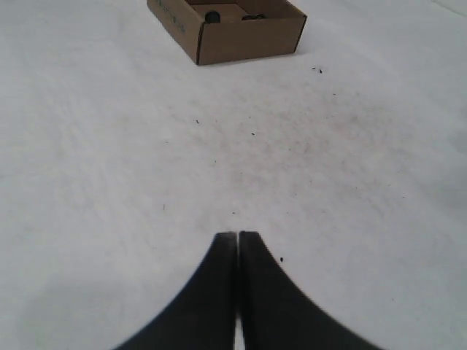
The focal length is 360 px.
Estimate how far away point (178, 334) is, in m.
0.065
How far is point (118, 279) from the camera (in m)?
0.225
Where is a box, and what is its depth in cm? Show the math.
Location: (244, 40)
Edge pixels: (168, 32), (302, 32)
Span in pixels = 302 - 168 = 134 px
True span: about 17.3 cm
Depth = focal length * true span / span in pixels = 360 * 17.3 / 134 = 46.5 cm
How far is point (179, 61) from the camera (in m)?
0.419
